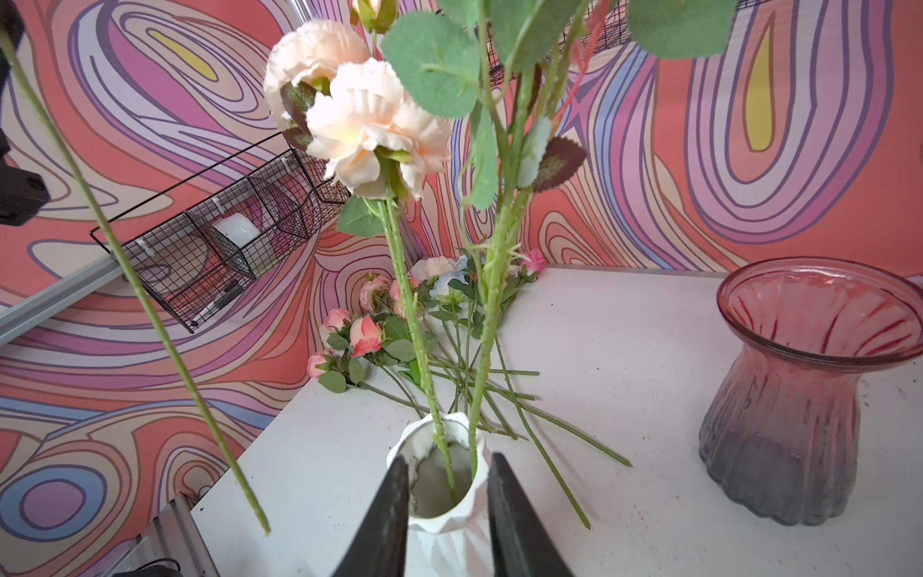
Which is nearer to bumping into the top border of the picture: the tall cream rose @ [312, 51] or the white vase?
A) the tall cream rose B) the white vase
A
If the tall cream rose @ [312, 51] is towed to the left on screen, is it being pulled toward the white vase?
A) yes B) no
B
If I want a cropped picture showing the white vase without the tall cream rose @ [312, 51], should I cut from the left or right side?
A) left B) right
A
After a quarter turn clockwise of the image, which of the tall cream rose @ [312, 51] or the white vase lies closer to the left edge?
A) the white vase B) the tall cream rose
A
